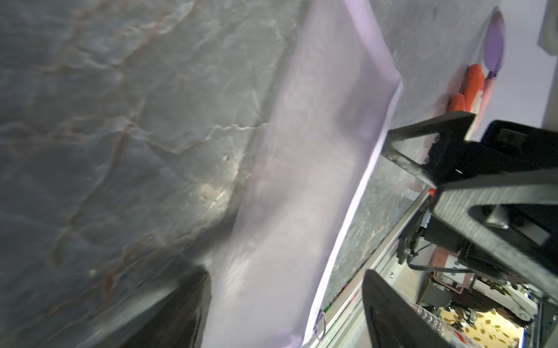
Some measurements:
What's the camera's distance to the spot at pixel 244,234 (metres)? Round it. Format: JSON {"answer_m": 0.11}
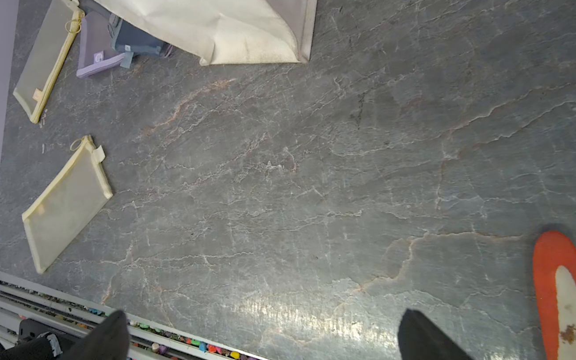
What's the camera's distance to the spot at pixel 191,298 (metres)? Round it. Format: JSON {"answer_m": 0.37}
